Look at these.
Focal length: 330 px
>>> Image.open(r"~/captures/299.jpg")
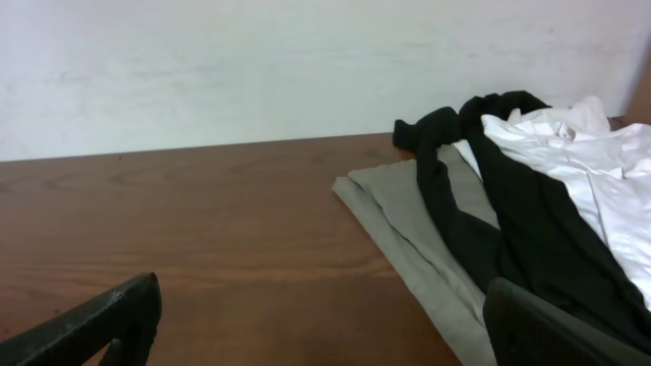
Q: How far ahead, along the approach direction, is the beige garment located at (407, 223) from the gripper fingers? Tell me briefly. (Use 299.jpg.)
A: Roughly 9.4 inches ahead of the tips.
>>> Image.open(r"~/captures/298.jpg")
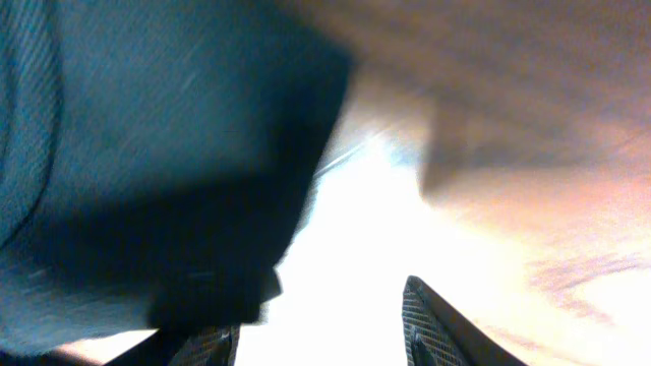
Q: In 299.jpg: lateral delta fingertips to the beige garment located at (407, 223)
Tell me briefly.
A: Close to 3.6 inches right.
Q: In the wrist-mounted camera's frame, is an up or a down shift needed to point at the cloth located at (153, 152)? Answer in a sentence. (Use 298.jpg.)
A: That's a move up.
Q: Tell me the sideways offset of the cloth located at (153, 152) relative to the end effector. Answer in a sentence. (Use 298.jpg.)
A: My estimate is 2.4 inches left.
